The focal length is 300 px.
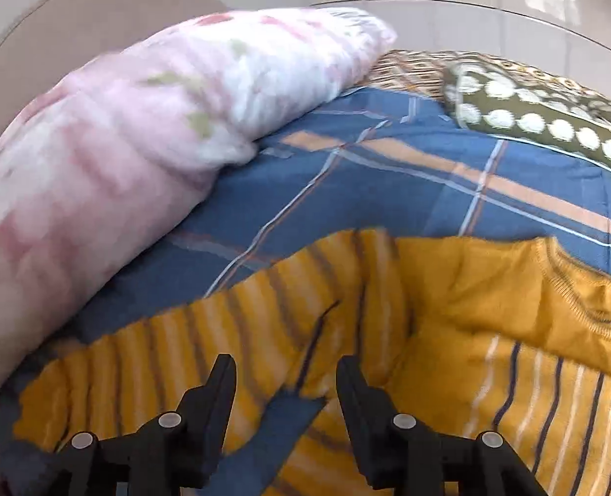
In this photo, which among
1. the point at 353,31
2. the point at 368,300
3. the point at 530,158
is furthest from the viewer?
the point at 353,31

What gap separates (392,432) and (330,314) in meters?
0.138

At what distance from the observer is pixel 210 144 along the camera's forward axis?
0.310 metres

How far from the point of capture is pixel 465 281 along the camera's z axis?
199mm

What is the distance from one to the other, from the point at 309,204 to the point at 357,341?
6.94 inches

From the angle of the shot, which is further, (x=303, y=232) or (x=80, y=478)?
(x=303, y=232)

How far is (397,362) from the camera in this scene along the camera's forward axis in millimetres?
172

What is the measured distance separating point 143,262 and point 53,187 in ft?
0.448

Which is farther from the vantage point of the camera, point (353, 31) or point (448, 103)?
point (353, 31)

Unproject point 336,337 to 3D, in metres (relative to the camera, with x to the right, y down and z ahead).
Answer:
(0.021, 0.059, 0.193)

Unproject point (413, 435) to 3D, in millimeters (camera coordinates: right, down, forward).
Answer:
(30, 48, 64)

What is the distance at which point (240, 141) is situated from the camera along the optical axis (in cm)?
34.6

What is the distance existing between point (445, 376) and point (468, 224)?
0.574ft

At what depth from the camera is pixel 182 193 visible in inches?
12.53

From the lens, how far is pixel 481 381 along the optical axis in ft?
0.432

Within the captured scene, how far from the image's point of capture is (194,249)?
0.304 metres

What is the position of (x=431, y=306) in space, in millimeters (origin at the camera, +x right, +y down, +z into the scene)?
(87, 38, 191)

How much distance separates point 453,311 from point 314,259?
115mm

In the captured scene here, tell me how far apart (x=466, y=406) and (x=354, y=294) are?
11.1cm

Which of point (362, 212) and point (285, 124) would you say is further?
point (285, 124)

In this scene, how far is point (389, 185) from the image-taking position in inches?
12.81

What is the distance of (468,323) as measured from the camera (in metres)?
0.171

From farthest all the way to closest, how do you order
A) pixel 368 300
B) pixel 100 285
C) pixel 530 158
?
pixel 530 158 → pixel 100 285 → pixel 368 300
